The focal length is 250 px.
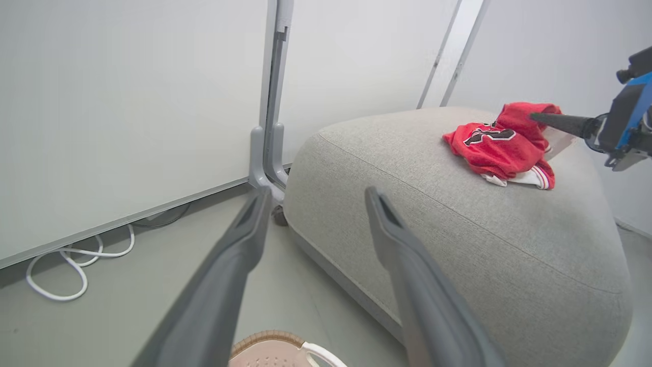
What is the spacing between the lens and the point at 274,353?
0.34 meters

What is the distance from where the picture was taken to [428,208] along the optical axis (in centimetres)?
35.6

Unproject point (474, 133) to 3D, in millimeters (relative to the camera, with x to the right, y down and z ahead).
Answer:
(261, -77, 436)

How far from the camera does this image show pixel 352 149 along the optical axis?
1.495 feet

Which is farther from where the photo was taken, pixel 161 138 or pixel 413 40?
pixel 413 40

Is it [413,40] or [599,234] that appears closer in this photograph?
[599,234]

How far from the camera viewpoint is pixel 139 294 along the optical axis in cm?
48.9

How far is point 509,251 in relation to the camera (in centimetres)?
30.0

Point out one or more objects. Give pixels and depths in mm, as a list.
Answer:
- grey sofa (458, 244): 328 mm
- grey partition post (270, 127): 759 mm

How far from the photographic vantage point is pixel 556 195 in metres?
0.38

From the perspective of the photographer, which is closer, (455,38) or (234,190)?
(234,190)

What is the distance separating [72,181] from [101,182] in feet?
0.15

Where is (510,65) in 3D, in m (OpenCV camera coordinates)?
(0.867, -0.526, 1.144)

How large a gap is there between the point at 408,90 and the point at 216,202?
1.11 metres

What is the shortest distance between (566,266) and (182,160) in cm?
71.6

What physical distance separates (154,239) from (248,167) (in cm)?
30.7

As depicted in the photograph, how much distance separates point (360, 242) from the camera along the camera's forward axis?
432mm

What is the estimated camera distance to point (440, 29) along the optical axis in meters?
1.25
